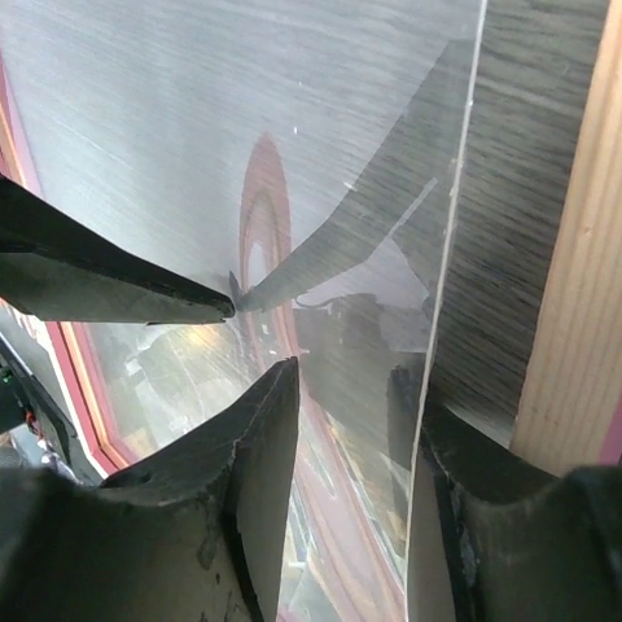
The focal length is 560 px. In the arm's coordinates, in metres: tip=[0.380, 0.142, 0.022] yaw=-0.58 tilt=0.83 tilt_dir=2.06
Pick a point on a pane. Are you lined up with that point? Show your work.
Pane: at (244, 126)
Going straight down, the gripper lands at: (369, 358)
Error right in the image ~ -0.048 m
Error up in the image ~ 0.056 m
Image right, in the arm's axes = (cos(yaw), sin(yaw)) = (cos(-0.58), sin(-0.58)) = (0.836, -0.548)
Image up, in the arm's axes = (-sin(yaw), cos(yaw)) = (0.548, 0.836)
Move = error right * image right + error up * image up = -0.048 * (0.836, -0.548) + 0.056 * (0.548, 0.836) = (-0.009, 0.073) m
Target = tip + move = (0.380, 0.142) + (-0.009, 0.073) = (0.371, 0.215) m
Length of the move = sqrt((-0.009)**2 + 0.073**2) = 0.074 m
Lined up (within 0.02 m)? 0.074 >= 0.02, so no
